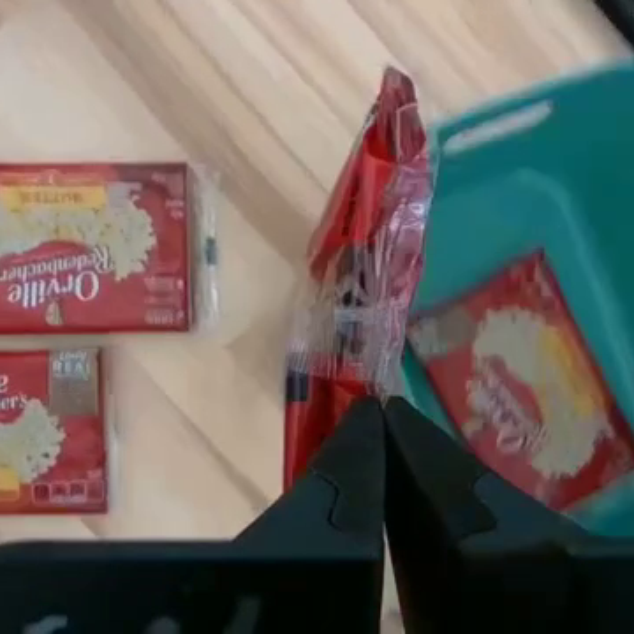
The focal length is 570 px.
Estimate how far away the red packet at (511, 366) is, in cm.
37.3
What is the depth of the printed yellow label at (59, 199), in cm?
33.3
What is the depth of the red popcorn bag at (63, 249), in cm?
34.1
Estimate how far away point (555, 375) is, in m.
0.367
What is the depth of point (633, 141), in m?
0.303
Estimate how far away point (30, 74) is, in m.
0.354
